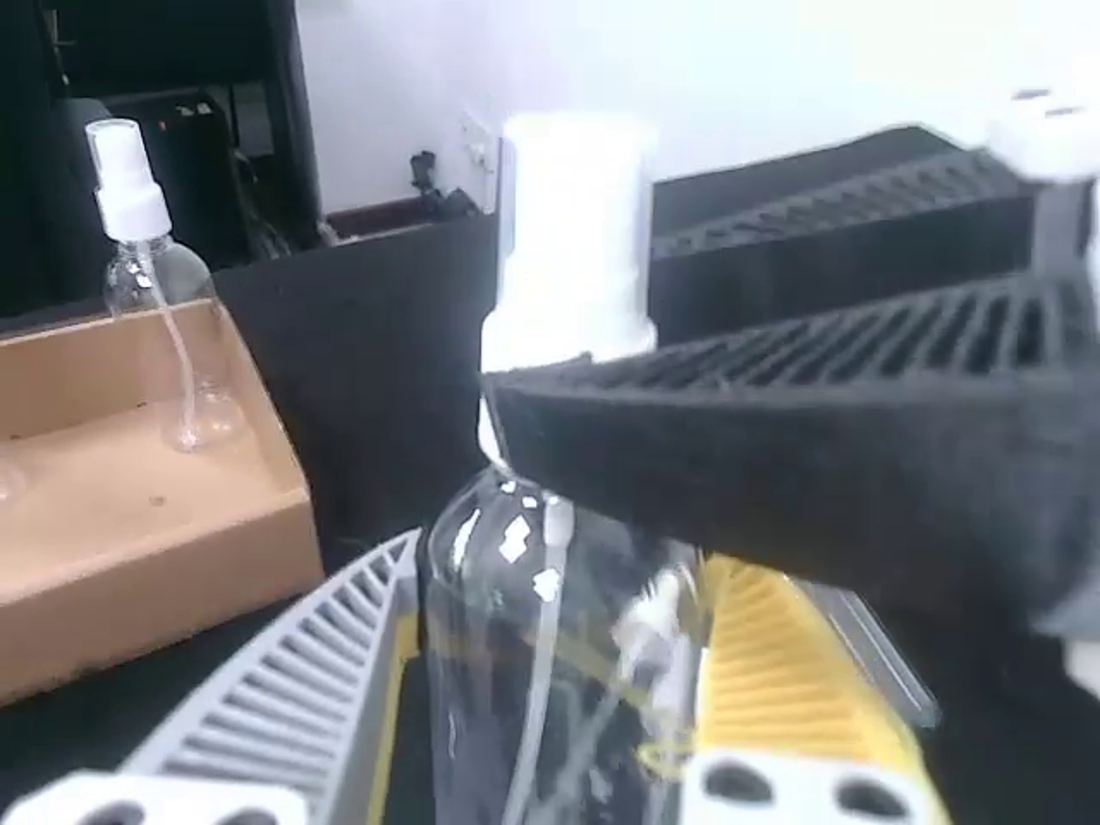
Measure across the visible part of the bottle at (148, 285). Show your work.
Physical span ≈ 4.4 cm
Edge pixels: (107, 304), (201, 263)
Span in the image = sqrt((201 - 107)^2 + (304 - 263)^2) = 103 px
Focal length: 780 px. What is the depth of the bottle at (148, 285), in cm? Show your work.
Distance = focal length * physical span / span in the image = 780 * 4.4 / 103 = 33.3 cm
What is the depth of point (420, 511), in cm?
37.2
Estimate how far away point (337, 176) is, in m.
1.890
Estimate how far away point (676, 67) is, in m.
1.141
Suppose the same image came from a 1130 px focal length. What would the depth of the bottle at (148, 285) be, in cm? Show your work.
Distance = focal length * physical span / span in the image = 1130 * 4.4 / 103 = 48.3 cm
